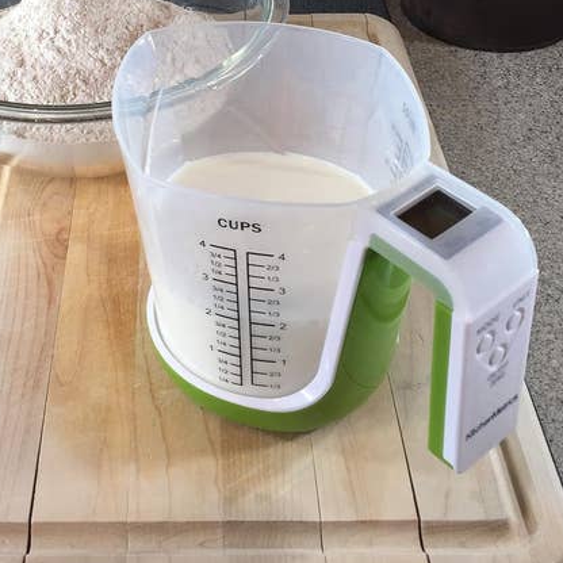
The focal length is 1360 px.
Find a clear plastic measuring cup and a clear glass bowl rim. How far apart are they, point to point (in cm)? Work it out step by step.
Clear plastic measuring cup: at (311, 263), depth ≈ 61.0 cm
Clear glass bowl rim: at (15, 108), depth ≈ 73.7 cm
Difference across the image ≈ 16.6 cm
Depth difference = 73.7 - 61.0 = 12.7 cm
Straight-line distance = √(difference across the image² + depth difference²) = √(16.6² + 12.7²) = 20.9 cm
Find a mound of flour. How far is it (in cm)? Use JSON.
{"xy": [56, 39], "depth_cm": 79.5}
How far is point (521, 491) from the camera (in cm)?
65.2
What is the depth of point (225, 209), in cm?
59.9
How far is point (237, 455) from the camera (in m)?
0.668
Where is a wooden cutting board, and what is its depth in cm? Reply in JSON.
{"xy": [161, 470], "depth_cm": 66.2}
